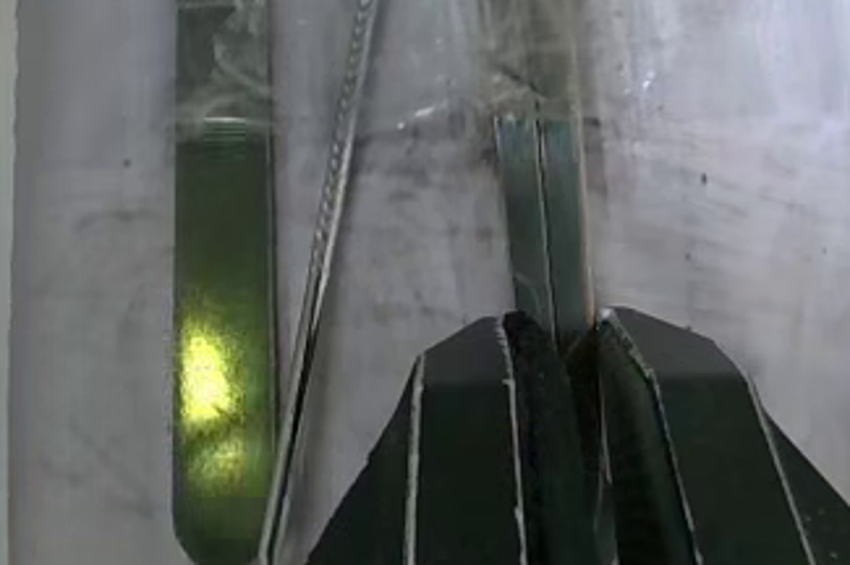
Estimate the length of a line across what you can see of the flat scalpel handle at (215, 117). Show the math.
Actual span ≈ 1.1 cm
Edges: (176, 117), (273, 117)
Span in pixels = 273 - 176 = 97 px
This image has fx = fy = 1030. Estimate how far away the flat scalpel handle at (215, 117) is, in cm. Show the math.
Distance from the camera = focal length * actual span / span in pixels = 1030 * 1.1 / 97 = 11.7 cm
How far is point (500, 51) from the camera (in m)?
0.12
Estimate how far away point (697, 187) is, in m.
0.12
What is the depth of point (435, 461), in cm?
7.1
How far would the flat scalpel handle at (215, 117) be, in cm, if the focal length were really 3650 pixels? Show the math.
Distance from the camera = focal length * actual span / span in pixels = 3650 * 1.1 / 97 = 41.4 cm
